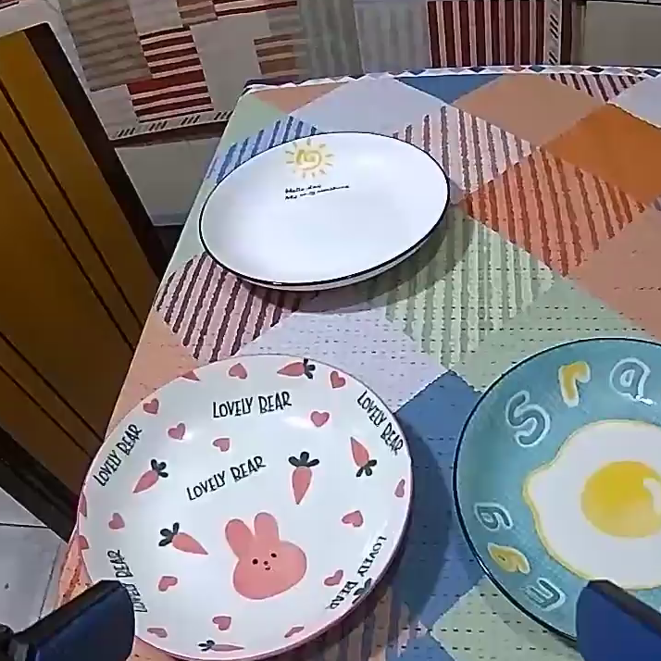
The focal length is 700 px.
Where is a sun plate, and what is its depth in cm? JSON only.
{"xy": [324, 209], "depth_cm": 57.5}
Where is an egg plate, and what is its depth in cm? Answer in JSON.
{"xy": [624, 486], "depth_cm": 38.2}
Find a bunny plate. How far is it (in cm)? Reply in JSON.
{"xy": [247, 505], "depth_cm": 41.4}
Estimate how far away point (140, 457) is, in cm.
43.4
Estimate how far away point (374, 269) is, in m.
0.483
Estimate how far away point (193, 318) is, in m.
0.525
